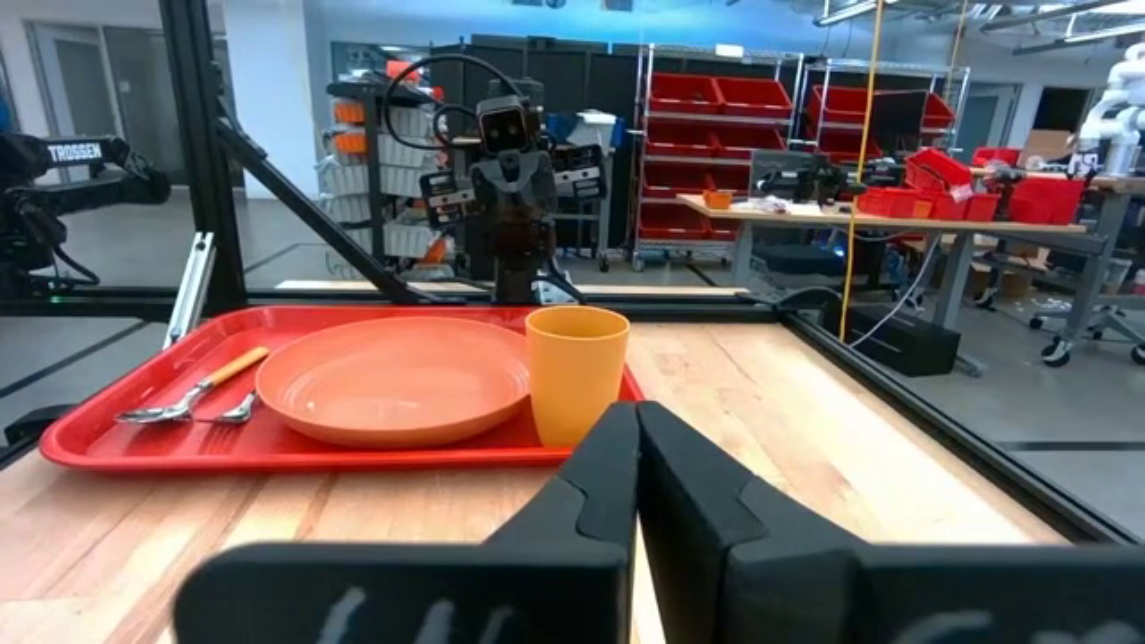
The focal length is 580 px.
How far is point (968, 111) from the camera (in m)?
4.703
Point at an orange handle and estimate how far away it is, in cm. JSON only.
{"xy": [237, 365], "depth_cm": 54.9}
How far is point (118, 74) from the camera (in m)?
4.406
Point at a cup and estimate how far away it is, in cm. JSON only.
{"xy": [582, 399], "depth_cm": 41.4}
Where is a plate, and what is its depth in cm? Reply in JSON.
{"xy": [390, 383], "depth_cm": 52.6}
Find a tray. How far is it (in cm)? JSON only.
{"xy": [185, 449], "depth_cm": 42.2}
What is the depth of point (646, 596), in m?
0.314
